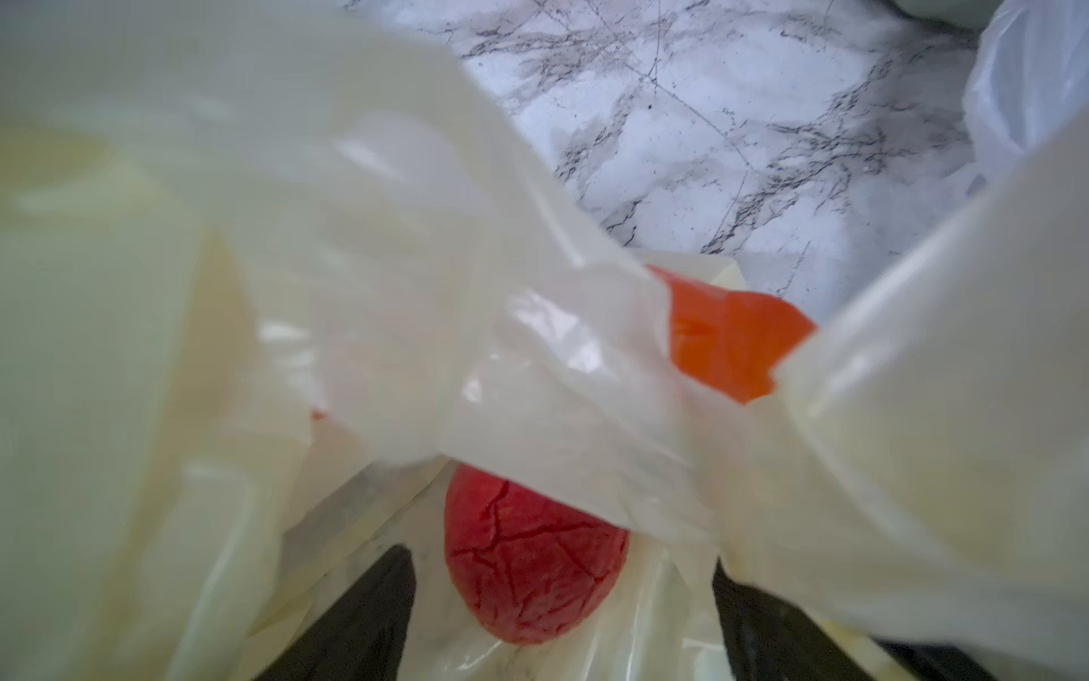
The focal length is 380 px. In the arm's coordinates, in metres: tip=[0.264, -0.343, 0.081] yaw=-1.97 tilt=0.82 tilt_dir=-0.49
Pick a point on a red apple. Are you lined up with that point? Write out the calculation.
Red apple: at (533, 567)
Going straight down, the gripper lands at: (550, 549)
Offset right in the image: about -0.006 m
Offset up in the image: about -0.005 m
Image right, in the arm's axes = (cos(yaw), sin(yaw)) = (cos(-1.97), sin(-1.97)) = (-0.389, -0.921)
Image up, in the arm's axes = (-sin(yaw), cos(yaw)) = (0.921, -0.389)
Move = offset right * image right + offset up * image up = -0.006 * (-0.389, -0.921) + (-0.005) * (0.921, -0.389) = (-0.002, 0.007) m
New position = tip + move = (0.264, -0.343) + (-0.002, 0.007) = (0.262, -0.336) m
Distance to move = sqrt((-0.002)^2 + 0.007^2) = 0.007 m
Lined up (within 0.02 m)? 0.007 < 0.02, so yes
